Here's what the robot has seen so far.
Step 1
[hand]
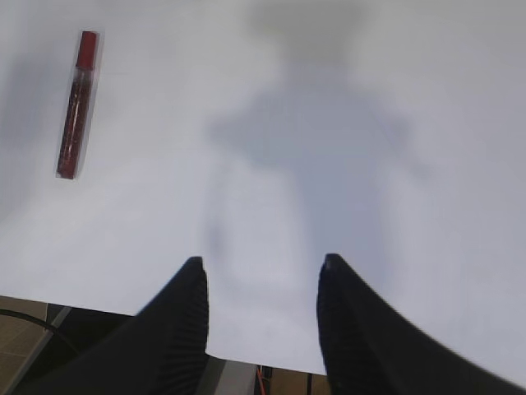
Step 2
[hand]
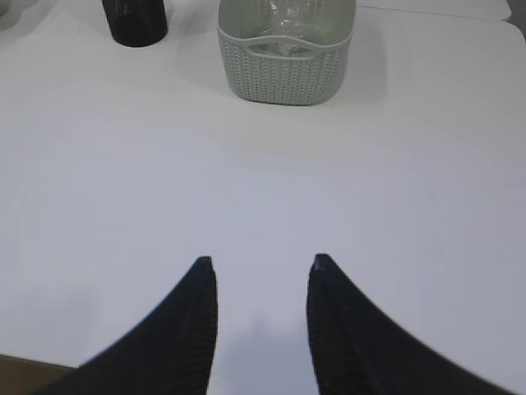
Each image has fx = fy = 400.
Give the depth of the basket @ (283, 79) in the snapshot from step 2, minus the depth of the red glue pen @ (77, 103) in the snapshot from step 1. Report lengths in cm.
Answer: 10.1 cm.
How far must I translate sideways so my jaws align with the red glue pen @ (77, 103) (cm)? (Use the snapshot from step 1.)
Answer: Left: 15.5 cm.
